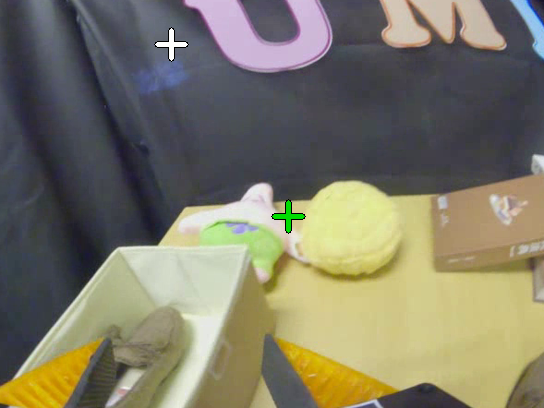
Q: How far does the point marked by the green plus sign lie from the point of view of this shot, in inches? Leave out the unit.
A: 24.2
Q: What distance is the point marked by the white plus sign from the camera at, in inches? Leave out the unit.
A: 24.8
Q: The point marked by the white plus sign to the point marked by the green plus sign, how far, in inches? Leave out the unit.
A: 21.7
